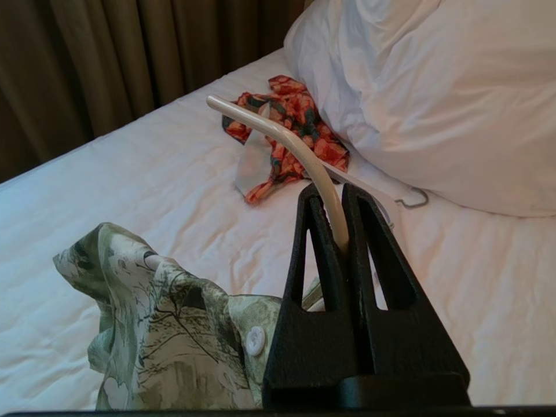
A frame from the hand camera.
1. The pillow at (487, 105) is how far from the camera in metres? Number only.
0.73
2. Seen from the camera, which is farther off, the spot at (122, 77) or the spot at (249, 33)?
spot at (249, 33)
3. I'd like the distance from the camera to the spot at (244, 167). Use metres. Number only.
0.89
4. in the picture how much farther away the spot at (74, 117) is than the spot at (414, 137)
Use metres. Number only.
0.83
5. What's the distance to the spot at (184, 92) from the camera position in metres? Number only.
1.77
